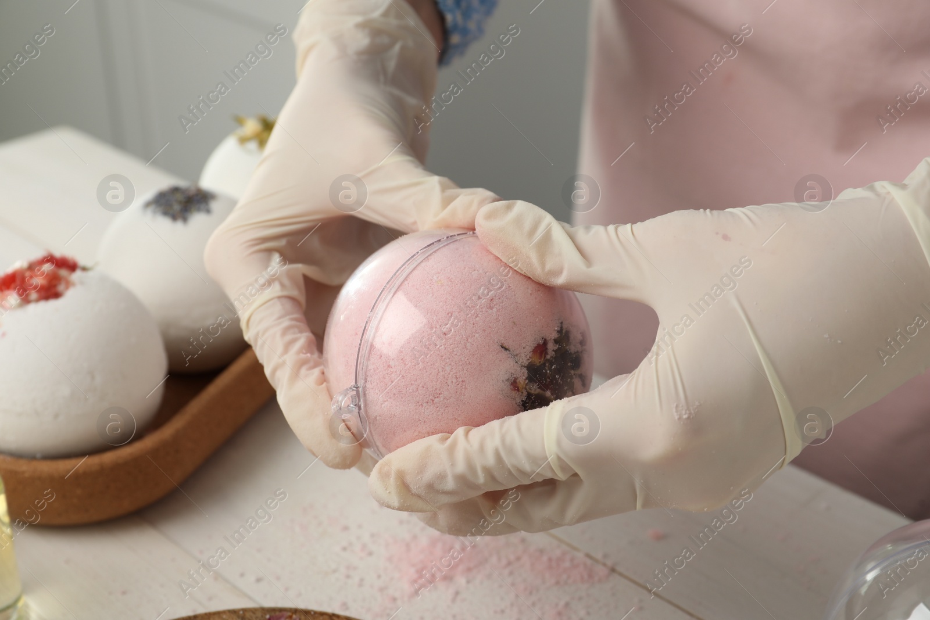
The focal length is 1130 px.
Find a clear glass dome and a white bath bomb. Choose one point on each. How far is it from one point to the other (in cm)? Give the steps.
Clear glass dome: pixel (447, 341), depth ≈ 31.3 cm
White bath bomb: pixel (176, 273), depth ≈ 45.0 cm
Gap across the image ≈ 11.2 cm
Depth gap = 45.0 − 31.3 = 13.7 cm
Distance = √(gap across the image² + depth gap²) = √(11.2² + 13.7²) = 17.7 cm
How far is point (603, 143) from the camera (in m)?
0.500
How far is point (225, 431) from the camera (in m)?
0.428
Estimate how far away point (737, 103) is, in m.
0.444
